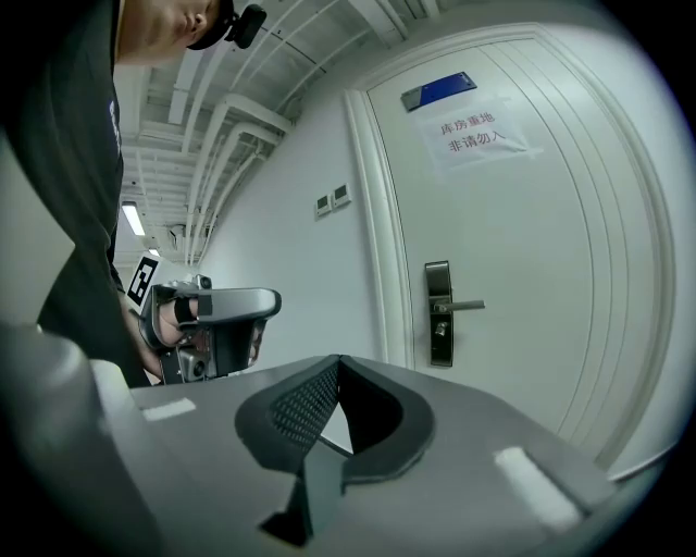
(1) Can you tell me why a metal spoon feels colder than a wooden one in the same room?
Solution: Metal conducts heat away from your hand faster than wood does.
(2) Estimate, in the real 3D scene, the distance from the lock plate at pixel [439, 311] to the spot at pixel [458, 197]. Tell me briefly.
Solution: Best guess: 35.1 centimeters.
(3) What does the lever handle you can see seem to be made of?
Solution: Metal
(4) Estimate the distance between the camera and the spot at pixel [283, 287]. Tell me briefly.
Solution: It's about 97.9 centimeters away.
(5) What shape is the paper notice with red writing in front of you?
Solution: Roughly rectangular
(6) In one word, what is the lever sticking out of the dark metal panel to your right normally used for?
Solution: Opening
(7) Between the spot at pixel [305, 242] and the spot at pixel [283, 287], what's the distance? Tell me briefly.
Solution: About 33.9 centimeters, straight-line.
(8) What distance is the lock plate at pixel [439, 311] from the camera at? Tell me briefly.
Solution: Depth: 46.0 centimeters.
